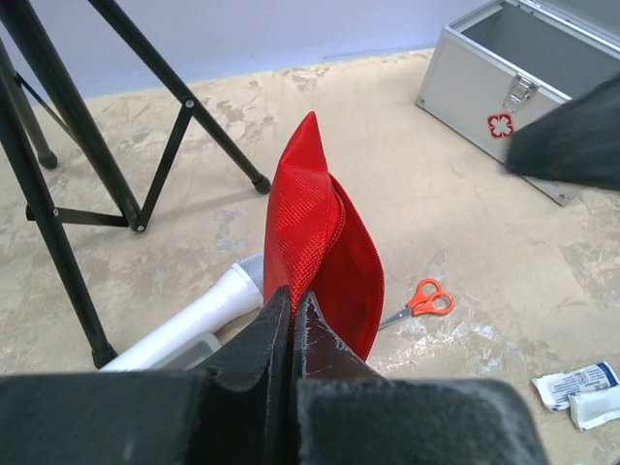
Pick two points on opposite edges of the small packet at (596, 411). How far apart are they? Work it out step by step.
Physical size ≈ 2.8 cm
Endpoints: (593, 392), (599, 424)
Size in pixels = √((599 − 593)² + (424 − 392)²) = 33 px
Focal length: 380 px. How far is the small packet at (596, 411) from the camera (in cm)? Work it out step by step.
Distance from the camera = focal length × physical size ÷ size in pixels = 380 × 2.8 ÷ 33 = 32.2 cm
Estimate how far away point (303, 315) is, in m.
0.113
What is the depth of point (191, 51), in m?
0.544
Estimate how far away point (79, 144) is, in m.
0.293
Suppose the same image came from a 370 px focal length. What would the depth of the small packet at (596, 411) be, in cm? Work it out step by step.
Distance from the camera = focal length × physical size ÷ size in pixels = 370 × 2.8 ÷ 33 = 31.4 cm
